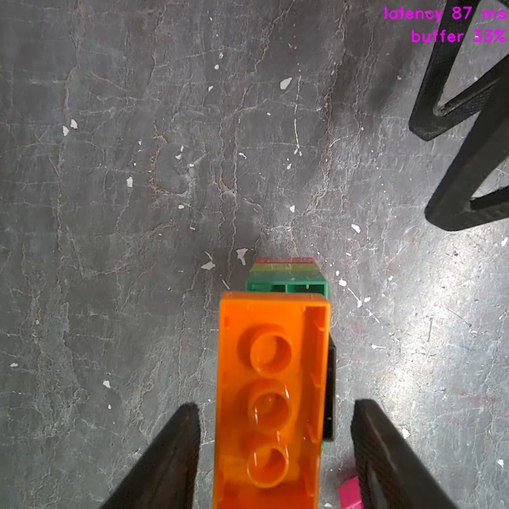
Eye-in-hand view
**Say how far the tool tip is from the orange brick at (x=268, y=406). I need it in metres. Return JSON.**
{"answer_m": 0.010}

